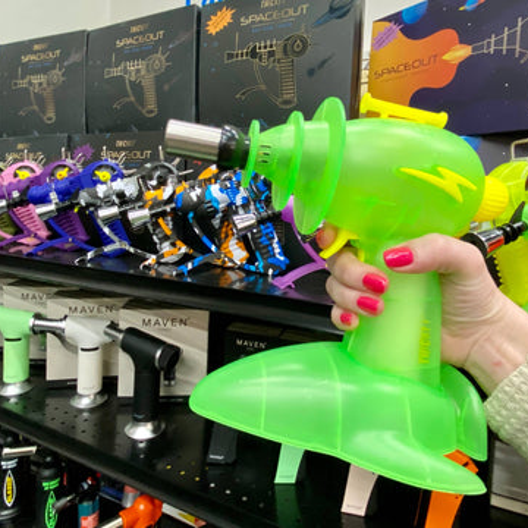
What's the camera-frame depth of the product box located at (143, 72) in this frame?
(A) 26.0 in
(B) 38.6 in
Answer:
B
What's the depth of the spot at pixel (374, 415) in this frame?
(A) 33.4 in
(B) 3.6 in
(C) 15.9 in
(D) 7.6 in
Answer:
C
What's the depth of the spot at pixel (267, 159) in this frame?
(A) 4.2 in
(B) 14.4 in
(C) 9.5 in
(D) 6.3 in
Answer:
B
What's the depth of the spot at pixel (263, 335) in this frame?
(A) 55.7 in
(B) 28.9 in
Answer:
B
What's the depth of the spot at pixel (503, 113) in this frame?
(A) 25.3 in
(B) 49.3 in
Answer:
A
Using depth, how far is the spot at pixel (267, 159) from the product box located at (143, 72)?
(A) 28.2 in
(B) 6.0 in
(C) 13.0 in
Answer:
A
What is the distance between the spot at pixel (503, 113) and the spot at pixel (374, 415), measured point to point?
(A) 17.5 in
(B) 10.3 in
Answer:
A
